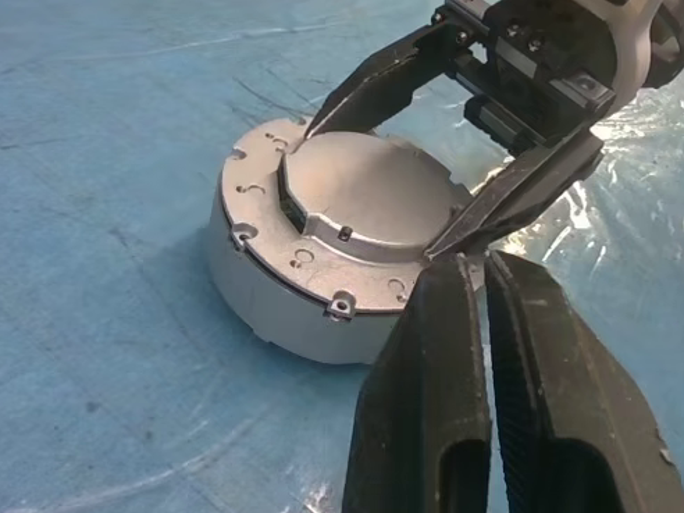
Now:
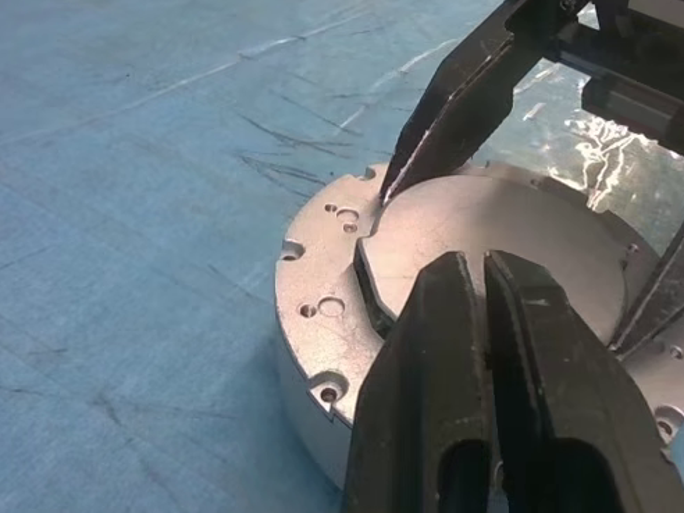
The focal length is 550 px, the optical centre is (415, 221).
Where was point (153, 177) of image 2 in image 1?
[164, 106]
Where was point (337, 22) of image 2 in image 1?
[323, 25]
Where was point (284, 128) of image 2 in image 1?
[266, 94]
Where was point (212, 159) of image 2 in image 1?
[209, 103]
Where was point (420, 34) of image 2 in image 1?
hidden
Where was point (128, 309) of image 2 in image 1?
[138, 184]
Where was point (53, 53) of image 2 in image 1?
[94, 1]
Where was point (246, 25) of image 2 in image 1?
[250, 12]
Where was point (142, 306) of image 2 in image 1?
[148, 185]
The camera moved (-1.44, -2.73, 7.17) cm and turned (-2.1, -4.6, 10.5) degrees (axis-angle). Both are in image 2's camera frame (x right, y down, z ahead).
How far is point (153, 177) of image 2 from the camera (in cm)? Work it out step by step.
Match in image 1: (164, 106)
Lens distortion: small
With the camera's turn undone = (164, 106) rotated by (2.1, 4.6, -10.5) degrees = (196, 132)
Parallax in y = 132 − 177 = -45 px
Pixels from centre = 132 − 221 = -89 px
Depth = (focal length × move down − pixels from centre × move ahead) ÷ parallax = (550 × (-2.73) − (-89) × 7.17) ÷ (-45) = (-1501.5 − (-638.13)) ÷ (-45) = -863.37 ÷ (-45) = 19.2 cm
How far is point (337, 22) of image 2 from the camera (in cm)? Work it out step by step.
Match in image 1: (323, 25)
Lens distortion: small
With the camera's turn undone = (323, 25) rotated by (2.1, 4.6, -10.5) degrees = (331, 21)
Parallax in x = 331 − 337 = -6 px, too small to triangulate
Depth ≈ 30.7 cm
